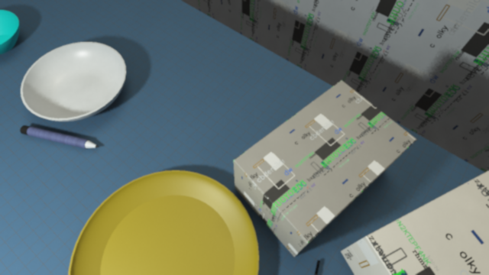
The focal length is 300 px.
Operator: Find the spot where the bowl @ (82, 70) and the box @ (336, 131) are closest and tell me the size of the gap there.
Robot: Roughly 23.5cm.
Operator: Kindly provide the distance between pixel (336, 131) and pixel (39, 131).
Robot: Roughly 44.5cm.
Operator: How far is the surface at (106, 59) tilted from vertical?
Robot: Roughly 44°.
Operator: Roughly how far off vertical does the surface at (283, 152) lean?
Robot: Roughly 90°.
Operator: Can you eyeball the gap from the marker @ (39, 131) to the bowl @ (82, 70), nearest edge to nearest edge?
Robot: Roughly 1.9cm.
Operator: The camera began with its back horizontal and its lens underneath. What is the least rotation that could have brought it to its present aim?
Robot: Roughly 30°.
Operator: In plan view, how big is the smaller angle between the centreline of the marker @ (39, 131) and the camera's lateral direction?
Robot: Roughly 14°.
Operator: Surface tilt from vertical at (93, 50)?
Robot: Roughly 33°.
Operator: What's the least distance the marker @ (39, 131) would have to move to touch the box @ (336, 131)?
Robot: Roughly 22.1cm.
